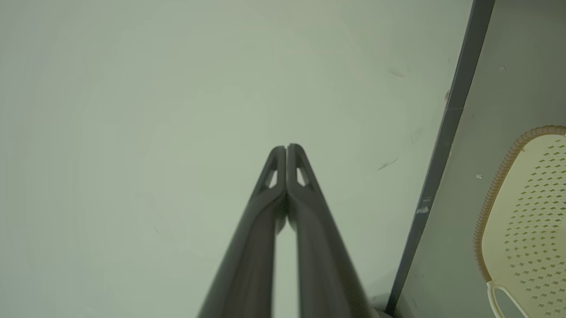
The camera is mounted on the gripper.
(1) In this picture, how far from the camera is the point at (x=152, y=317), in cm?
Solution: around 102.4 centimeters
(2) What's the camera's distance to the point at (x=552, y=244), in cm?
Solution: around 43.9 centimeters
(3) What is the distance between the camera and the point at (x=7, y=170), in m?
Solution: around 0.548 meters
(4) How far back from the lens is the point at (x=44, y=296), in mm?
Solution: around 846 millimeters
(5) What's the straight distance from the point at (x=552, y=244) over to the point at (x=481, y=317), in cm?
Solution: around 34.3 centimeters
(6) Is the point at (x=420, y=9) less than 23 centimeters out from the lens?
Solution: no
